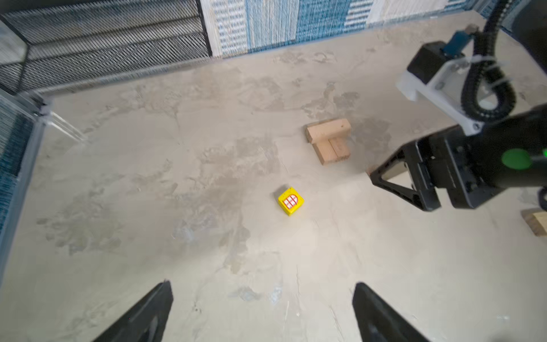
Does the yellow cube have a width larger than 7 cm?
Nope.
